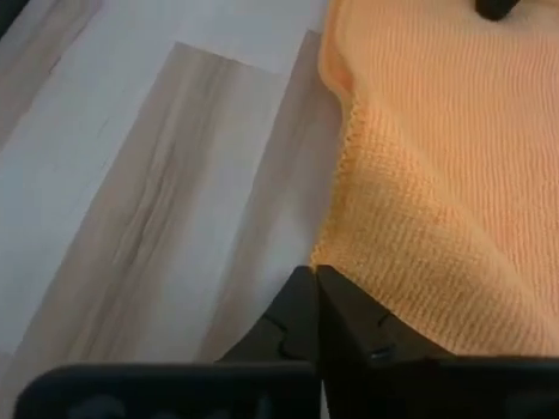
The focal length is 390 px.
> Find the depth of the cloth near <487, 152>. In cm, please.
Roughly 14.1 centimetres
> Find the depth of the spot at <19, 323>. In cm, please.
Roughly 9.6 centimetres
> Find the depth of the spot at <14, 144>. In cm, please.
Roughly 11.4 centimetres
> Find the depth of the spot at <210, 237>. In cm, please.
Roughly 11.2 centimetres
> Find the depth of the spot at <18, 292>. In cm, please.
Roughly 9.9 centimetres
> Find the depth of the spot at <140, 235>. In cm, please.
Roughly 11.0 centimetres
